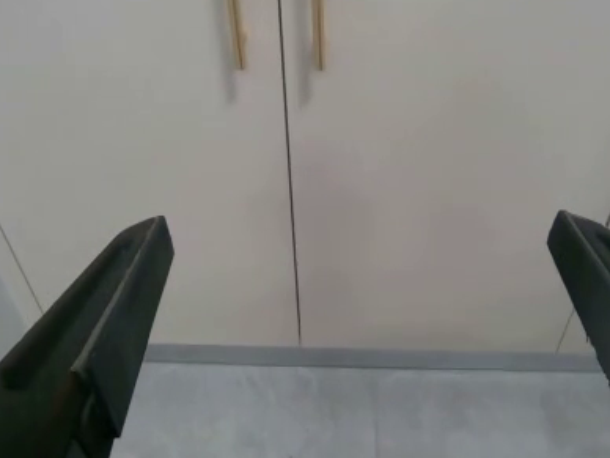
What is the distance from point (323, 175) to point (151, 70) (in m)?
0.211

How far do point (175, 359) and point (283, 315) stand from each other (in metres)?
0.255

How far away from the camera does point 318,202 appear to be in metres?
0.609

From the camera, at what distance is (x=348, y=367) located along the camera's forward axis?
842 millimetres

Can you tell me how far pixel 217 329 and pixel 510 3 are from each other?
1.801ft

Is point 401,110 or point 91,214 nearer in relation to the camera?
point 401,110

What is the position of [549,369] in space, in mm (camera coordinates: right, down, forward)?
(408, 233, 818)

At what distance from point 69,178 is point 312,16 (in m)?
0.340

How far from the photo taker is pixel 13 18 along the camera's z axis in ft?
1.673

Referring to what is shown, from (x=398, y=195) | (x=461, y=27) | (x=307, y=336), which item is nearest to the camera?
(x=461, y=27)

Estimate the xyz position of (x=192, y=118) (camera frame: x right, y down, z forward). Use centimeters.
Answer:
(-11.9, -11.8, 55.7)

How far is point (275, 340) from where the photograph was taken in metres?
0.750

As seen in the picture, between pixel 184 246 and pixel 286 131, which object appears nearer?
pixel 286 131

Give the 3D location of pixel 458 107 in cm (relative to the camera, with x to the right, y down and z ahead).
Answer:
(16.1, -12.7, 53.1)

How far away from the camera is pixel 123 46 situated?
517mm

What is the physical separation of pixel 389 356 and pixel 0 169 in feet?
1.993

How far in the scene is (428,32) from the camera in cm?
48.9

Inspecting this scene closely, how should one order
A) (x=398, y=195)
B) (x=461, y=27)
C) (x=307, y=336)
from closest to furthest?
(x=461, y=27) → (x=398, y=195) → (x=307, y=336)

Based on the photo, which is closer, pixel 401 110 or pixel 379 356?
pixel 401 110

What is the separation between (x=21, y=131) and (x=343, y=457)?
0.595 m

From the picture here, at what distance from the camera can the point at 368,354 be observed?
2.709 feet

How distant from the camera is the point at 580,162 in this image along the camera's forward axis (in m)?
0.558

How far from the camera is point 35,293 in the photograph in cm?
72.6
